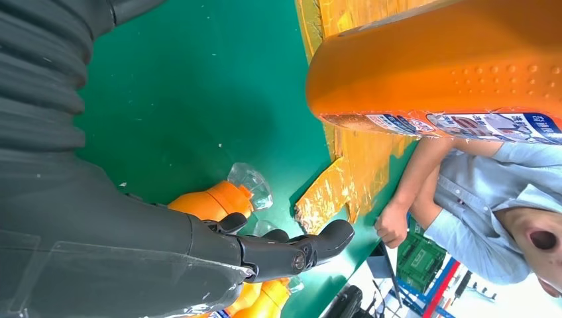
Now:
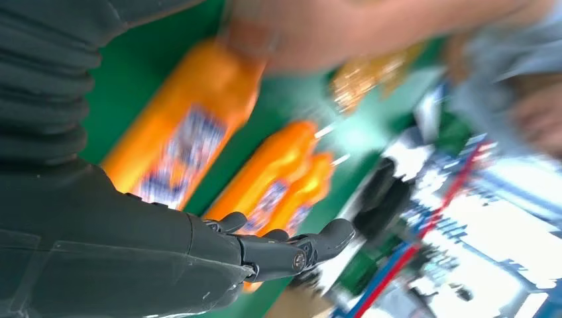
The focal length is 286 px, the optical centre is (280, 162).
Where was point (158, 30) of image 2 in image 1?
[123, 126]
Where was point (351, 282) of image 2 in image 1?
out of view
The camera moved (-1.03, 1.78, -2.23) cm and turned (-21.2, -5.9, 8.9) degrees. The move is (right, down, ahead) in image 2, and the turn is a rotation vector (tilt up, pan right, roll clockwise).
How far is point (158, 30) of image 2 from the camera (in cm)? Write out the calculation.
In image 1: (123, 126)
Lens distortion: small
Without the rotation = (123, 126) rotated by (21.2, 5.9, -8.9) degrees = (133, 39)
Shift in x = 133 - 158 = -25 px
Pixels from centre = 133 - 280 = -147 px
Depth = (focal length * move right - pixels from centre * move ahead) / shift = (286 * (-1.03) - (-147) * (-2.23)) / (-25) = (-294.58 - 327.81) / (-25) = -622.39 / (-25) = 24.9 cm
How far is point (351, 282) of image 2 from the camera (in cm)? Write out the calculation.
In image 1: out of view, so can't triangulate
Depth ≈ 242.2 cm
